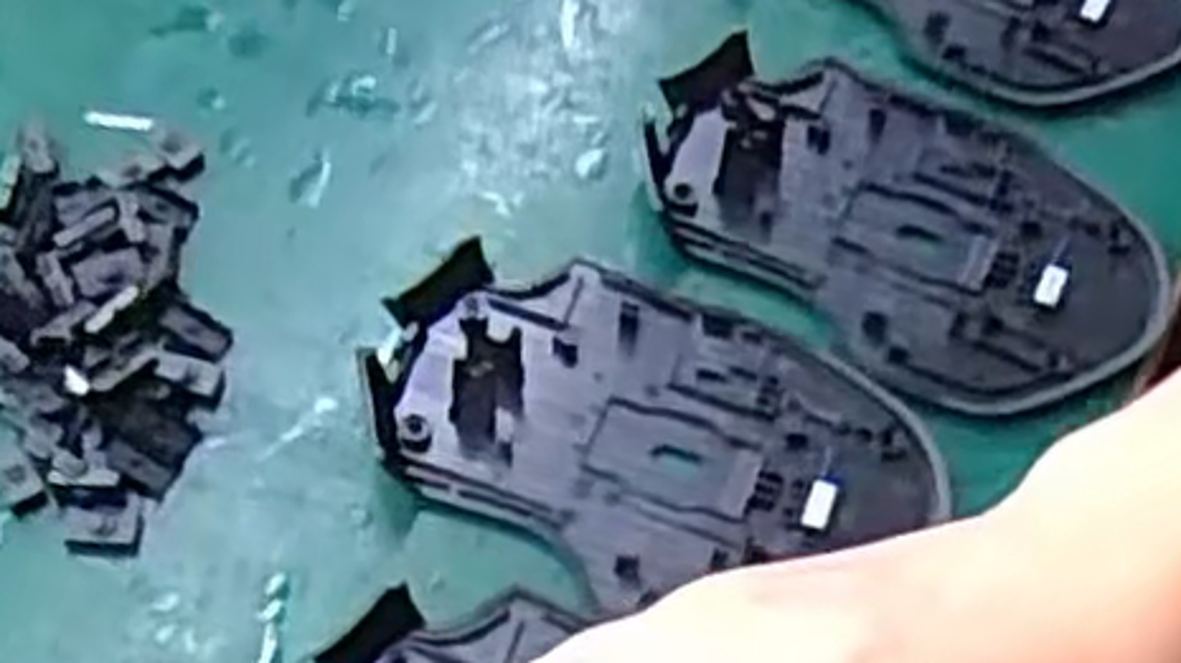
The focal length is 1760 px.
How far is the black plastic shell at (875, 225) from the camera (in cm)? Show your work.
Edges: (669, 75), (1120, 374)
Actual size ≈ 12.0 cm
Size in the image = √((1120 − 669)² + (374 − 75)²) = 541 px
Distance from the camera = focal length × actual size ÷ size in the image = 1760 × 12.0 ÷ 541 = 39.0 cm
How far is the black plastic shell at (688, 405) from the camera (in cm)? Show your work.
Edges: (437, 262), (925, 525)
Actual size ≈ 11.2 cm
Size in the image = √((925 − 437)² + (525 − 262)²) = 554 px
Distance from the camera = focal length × actual size ÷ size in the image = 1760 × 11.2 ÷ 554 = 35.6 cm
